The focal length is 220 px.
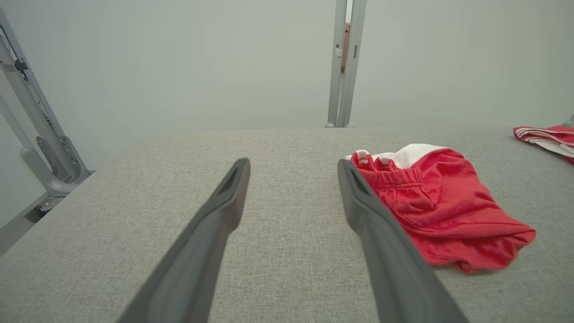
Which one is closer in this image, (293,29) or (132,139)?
(293,29)

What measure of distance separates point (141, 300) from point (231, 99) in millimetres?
752

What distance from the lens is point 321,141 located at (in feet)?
1.341

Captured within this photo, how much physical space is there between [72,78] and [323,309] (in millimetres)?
974

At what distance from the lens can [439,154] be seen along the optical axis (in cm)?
27.5

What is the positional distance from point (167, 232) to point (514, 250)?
338 millimetres

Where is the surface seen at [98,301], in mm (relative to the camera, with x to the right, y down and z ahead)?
(-166, 129, 182)

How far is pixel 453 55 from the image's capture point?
675mm

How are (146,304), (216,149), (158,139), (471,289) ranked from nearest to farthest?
1. (146,304)
2. (471,289)
3. (216,149)
4. (158,139)

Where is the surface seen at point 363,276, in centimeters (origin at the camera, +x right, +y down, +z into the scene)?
(6.9, 11.0, 19.7)

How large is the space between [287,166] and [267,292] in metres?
0.179

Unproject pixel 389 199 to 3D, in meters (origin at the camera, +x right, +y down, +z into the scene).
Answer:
(0.097, 0.042, 0.207)

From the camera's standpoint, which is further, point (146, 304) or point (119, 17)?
point (119, 17)

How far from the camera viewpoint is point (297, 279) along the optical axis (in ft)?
0.643

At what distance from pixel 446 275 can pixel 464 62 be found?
0.769m

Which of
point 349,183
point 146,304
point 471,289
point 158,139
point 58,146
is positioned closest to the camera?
point 146,304

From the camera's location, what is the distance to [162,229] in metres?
0.244

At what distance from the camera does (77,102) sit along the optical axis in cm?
72.7

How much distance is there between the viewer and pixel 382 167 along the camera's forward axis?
270 millimetres

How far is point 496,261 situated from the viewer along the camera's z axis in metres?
0.189

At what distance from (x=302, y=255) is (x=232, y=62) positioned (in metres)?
0.643

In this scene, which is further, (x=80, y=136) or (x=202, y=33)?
(x=80, y=136)

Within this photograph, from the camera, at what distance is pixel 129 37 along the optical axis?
0.637 metres
